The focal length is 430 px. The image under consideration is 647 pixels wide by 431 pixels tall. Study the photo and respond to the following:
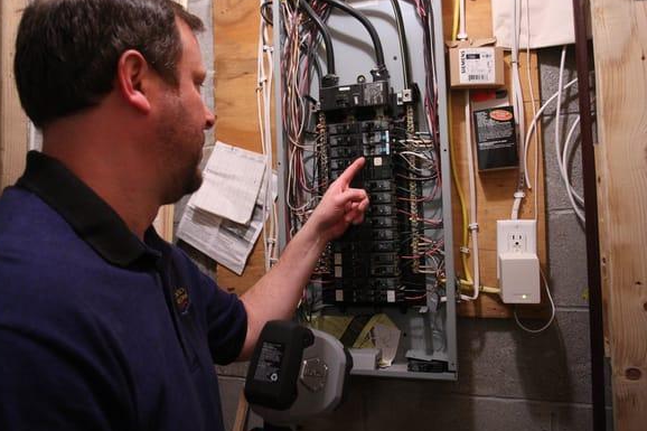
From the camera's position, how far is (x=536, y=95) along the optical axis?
1.23 metres

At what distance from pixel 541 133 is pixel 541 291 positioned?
44 cm

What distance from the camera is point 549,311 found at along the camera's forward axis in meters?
1.20

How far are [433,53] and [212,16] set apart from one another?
0.85m

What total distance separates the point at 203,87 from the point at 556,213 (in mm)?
1249

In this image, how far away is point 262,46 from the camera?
4.90ft

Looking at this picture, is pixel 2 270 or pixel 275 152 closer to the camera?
pixel 2 270

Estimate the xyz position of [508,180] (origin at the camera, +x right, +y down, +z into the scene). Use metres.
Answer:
(0.53, -0.10, 1.24)

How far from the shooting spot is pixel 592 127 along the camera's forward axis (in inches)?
44.6

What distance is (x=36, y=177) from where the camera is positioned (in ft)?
2.06

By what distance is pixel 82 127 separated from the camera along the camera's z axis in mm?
663

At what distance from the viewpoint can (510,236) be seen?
119 cm

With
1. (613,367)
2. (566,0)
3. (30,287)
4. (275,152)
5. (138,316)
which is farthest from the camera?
(275,152)

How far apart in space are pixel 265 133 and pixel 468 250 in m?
0.76

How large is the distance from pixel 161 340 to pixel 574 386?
3.64ft

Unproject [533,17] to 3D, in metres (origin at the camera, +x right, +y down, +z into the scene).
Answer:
(0.59, -0.56, 1.23)

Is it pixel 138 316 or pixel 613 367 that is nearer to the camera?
pixel 138 316

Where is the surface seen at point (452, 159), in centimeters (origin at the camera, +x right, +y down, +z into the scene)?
(38, -16, 127)

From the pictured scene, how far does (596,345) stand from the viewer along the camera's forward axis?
3.45 ft

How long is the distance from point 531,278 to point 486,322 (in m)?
0.21

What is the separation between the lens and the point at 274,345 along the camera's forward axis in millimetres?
874

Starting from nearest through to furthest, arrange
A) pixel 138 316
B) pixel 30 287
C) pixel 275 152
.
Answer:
1. pixel 30 287
2. pixel 138 316
3. pixel 275 152

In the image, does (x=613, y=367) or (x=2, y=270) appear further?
(x=613, y=367)
